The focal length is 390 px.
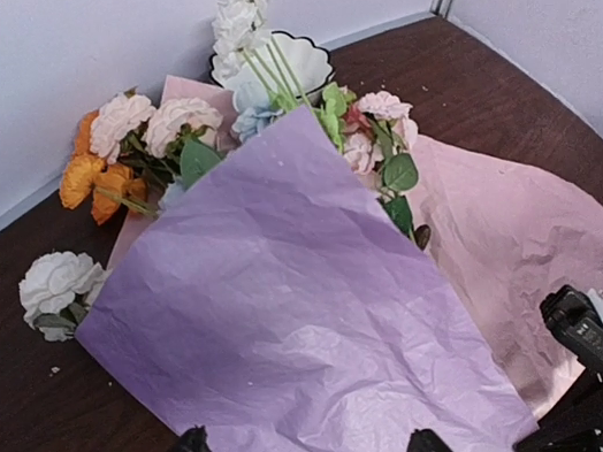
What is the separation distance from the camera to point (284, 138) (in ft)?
0.42

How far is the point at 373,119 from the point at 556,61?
0.46m

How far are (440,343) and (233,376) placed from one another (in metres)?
0.11

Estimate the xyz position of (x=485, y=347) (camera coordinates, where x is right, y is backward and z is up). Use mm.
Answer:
(103, -193, -67)

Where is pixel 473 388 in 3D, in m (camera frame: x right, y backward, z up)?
(0.104, -0.203, -0.096)

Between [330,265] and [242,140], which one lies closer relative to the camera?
[330,265]

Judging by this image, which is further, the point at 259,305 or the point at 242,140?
the point at 242,140

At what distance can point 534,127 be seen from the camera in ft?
1.51

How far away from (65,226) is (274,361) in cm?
28.1

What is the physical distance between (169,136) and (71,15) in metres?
0.16

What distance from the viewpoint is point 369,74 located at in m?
0.48

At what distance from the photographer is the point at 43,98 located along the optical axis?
316 mm

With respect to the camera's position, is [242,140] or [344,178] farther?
[242,140]

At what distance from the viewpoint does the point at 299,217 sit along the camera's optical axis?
14.7 centimetres

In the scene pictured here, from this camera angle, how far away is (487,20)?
602mm

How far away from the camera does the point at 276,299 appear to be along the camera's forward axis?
0.564 feet

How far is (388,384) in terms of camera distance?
196 millimetres

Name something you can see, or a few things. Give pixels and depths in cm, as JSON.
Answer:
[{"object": "white scalloped bowl", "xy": [273, 71], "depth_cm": 38.2}]
